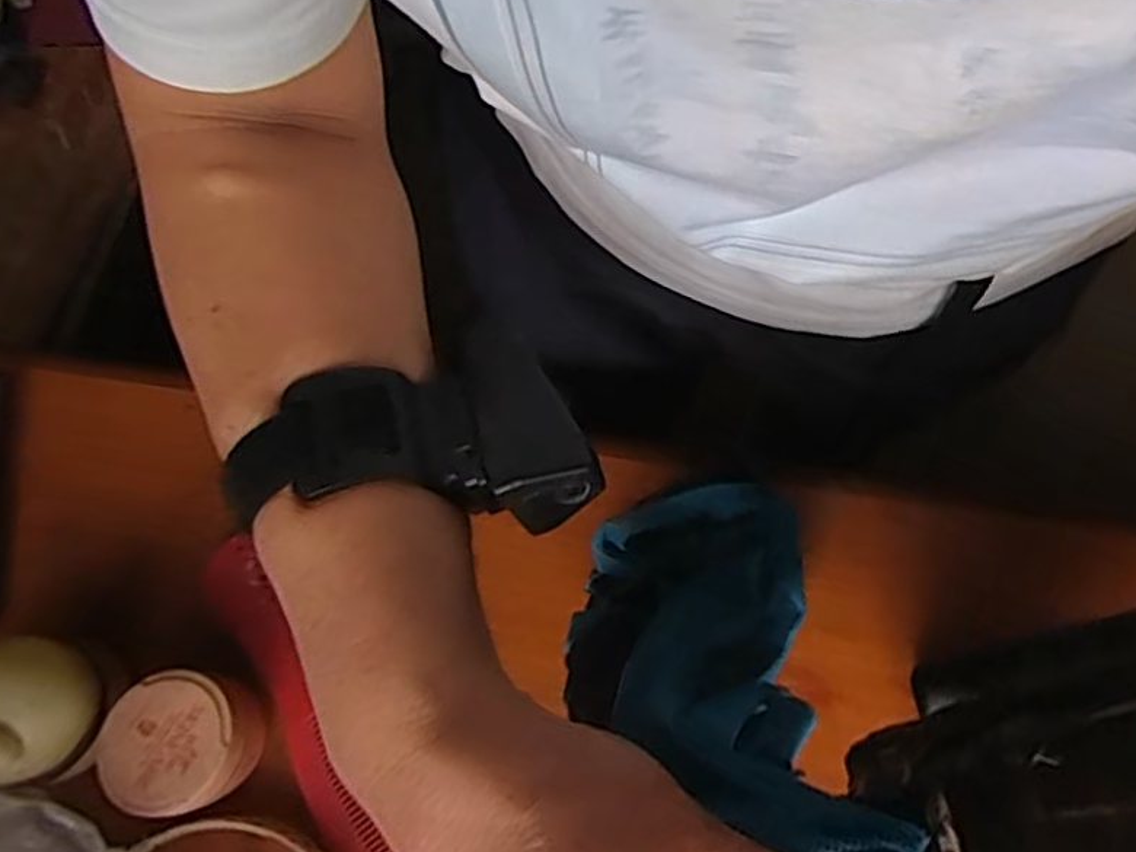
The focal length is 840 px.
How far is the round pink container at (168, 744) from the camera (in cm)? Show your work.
Opposite edges: (91, 744), (265, 744)
Real span ≈ 8.6 cm
Span in the image = 265 − 91 = 174 px
Depth = focal length × real span / span in the image = 840 × 8.6 / 174 = 41.5 cm
